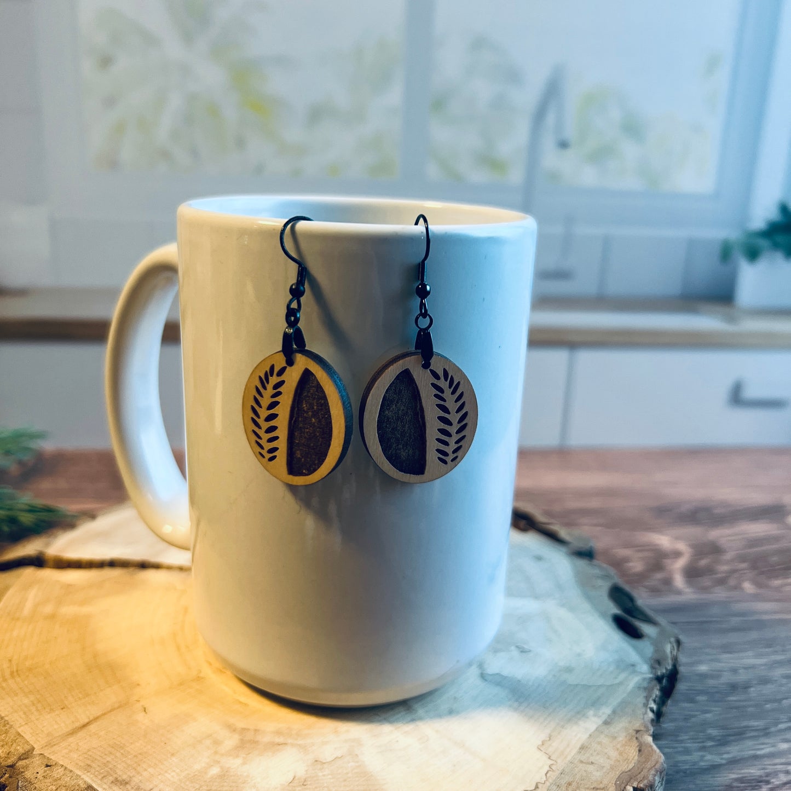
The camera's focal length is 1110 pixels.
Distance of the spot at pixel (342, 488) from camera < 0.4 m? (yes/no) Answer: Yes
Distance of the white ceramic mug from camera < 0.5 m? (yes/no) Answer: Yes
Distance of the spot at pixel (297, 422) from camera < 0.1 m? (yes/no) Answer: No
